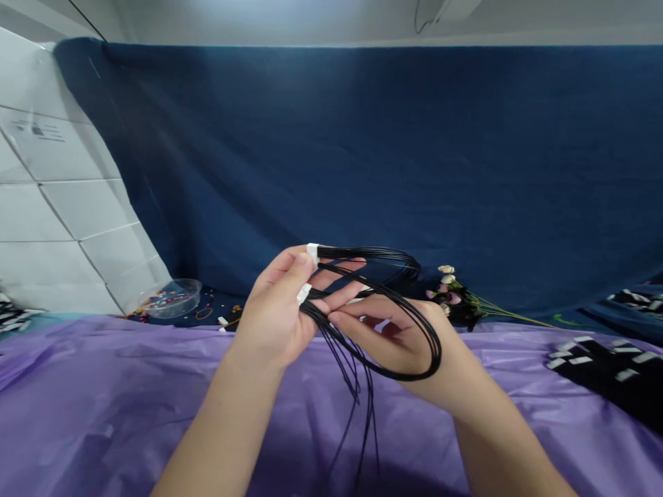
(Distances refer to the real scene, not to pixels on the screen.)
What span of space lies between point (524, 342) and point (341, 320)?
500mm

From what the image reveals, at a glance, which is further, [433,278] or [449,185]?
[433,278]

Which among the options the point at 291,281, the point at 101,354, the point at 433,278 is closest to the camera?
the point at 291,281

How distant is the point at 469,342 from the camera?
1.490 feet

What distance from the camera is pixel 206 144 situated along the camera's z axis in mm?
401

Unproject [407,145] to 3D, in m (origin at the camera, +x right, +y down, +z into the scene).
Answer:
(0.138, -0.250, 0.409)

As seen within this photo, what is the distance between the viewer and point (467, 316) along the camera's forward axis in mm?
524

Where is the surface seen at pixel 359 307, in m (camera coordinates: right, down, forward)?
(0.022, 0.066, 0.187)

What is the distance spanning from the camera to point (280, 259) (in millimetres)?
188

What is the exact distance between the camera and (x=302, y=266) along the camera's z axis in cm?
17.0

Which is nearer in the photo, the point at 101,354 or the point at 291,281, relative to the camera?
the point at 291,281

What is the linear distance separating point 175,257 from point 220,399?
50.7 centimetres

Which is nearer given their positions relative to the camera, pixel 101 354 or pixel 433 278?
pixel 101 354

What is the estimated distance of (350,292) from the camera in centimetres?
20.3

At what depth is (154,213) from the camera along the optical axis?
48.1cm

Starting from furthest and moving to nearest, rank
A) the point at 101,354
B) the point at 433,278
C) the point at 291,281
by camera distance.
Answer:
the point at 433,278
the point at 101,354
the point at 291,281

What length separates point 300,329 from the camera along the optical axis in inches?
7.12

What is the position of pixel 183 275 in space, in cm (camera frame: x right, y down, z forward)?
(-40.4, 9.8, 56.1)

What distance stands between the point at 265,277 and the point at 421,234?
16.62 inches

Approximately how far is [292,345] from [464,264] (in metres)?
0.517

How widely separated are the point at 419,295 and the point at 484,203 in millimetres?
329

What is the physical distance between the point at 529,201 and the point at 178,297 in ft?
2.936

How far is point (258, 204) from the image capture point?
1.585ft
